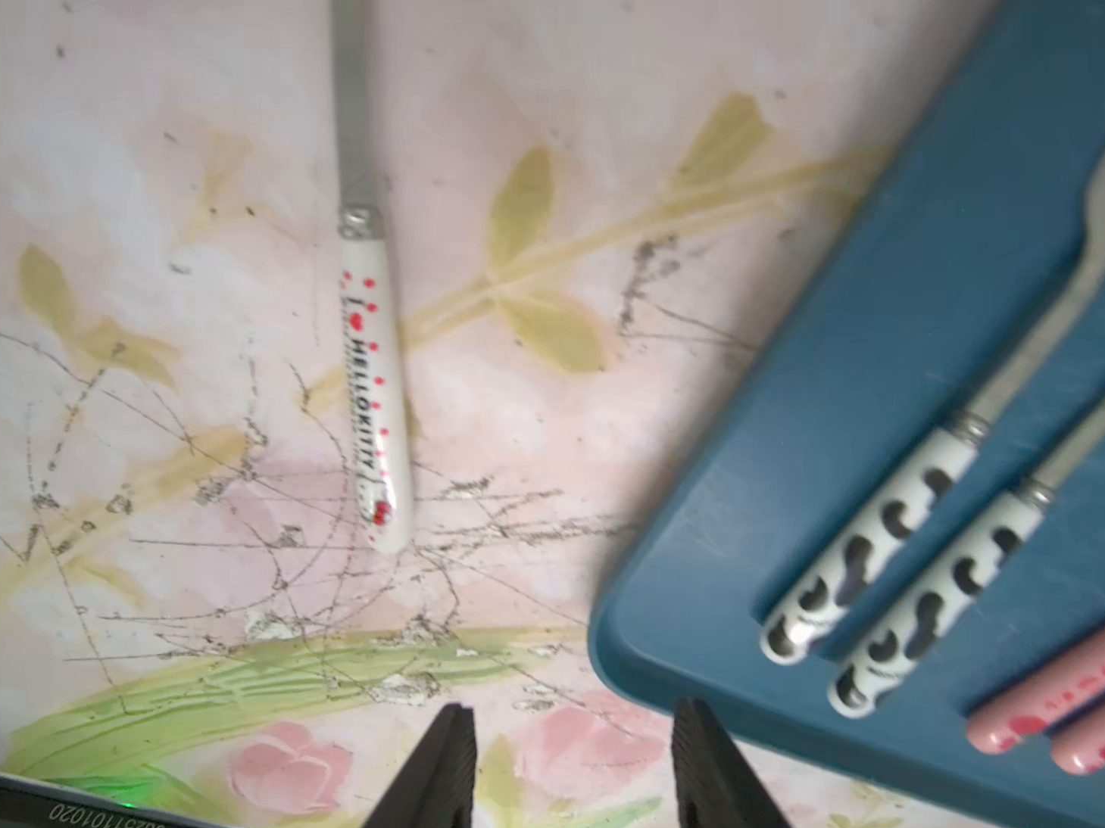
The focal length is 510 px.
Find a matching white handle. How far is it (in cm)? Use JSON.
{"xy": [368, 310], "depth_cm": 11.2}
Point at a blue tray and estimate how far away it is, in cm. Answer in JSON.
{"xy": [949, 259], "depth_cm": 11.4}
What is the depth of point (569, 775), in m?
0.223
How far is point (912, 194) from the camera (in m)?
0.108
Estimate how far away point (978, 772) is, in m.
0.216
